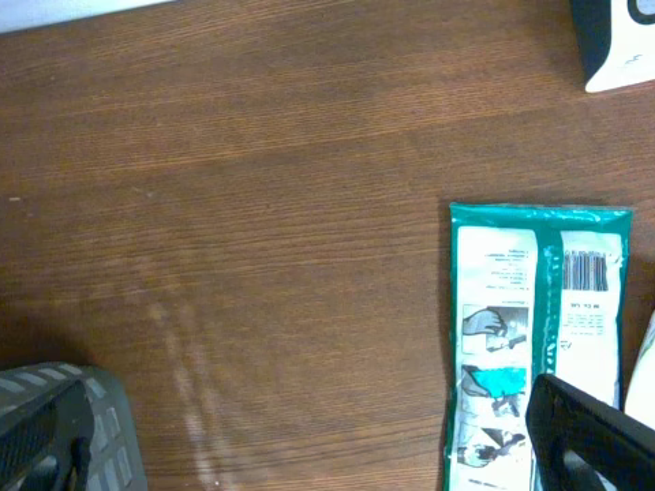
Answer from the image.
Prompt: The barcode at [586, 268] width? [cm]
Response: 3.3 centimeters

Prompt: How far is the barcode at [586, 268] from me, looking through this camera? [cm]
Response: 34.4 centimeters

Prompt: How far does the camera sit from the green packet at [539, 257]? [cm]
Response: 34.5 centimeters

